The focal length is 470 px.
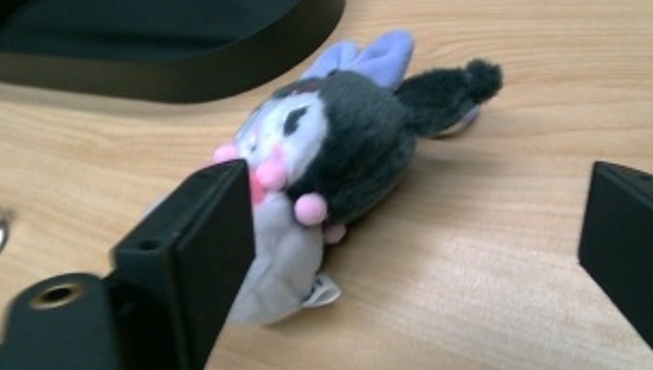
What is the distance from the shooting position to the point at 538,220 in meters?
0.164

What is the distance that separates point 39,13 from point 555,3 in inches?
15.07

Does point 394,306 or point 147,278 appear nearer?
point 147,278

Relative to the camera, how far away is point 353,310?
16.4 centimetres

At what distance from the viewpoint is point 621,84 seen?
0.189 meters

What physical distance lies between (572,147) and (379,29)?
0.429 ft

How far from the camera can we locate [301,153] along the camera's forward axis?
0.149 metres

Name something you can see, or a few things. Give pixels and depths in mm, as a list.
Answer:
- tray (147, 11): 344 mm

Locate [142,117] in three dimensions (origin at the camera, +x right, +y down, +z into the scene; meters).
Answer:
(-0.101, -0.038, 0.270)

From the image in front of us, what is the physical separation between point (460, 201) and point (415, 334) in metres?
0.055

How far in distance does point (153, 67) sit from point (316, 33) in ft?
0.286

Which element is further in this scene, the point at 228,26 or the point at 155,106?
the point at 228,26

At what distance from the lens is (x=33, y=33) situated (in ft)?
1.218

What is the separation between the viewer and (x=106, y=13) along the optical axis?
0.359m

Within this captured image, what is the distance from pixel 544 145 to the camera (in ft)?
0.599

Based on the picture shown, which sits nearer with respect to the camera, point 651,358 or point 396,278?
point 651,358

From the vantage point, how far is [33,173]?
26.7cm

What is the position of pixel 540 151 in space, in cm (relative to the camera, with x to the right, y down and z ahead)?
(8.7, -1.3, 18.1)
